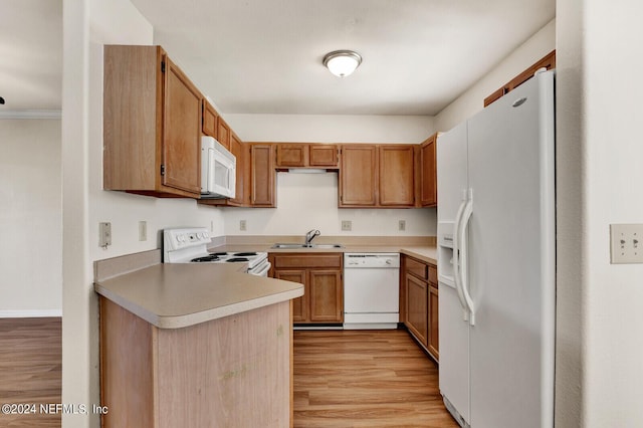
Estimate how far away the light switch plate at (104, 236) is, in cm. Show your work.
Opposite edges: (105, 222), (105, 248)
Physical size ≈ 13.0 cm
Size in pixels = 248 − 222 = 26 px
Focal length ≈ 300 px
Depth = focal length × physical size / size in pixels = 300 × 13.0 / 26 = 150.0 cm
